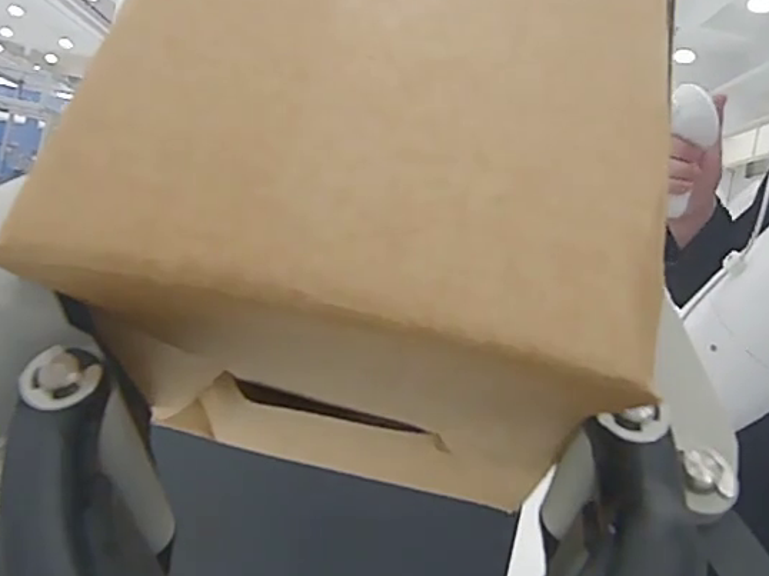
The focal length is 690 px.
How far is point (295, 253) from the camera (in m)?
0.084
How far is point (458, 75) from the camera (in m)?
0.098
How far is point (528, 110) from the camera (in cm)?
9.6
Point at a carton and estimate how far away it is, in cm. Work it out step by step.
Location: (350, 179)
Edges: (77, 93), (663, 240)
Apparent span = √((663 − 77)² + (240 − 93)²) = 604 px
Actual span ≈ 8.2 cm
Distance = focal length × actual span ÷ apparent span = 690 × 8.2 ÷ 604 = 9.4 cm
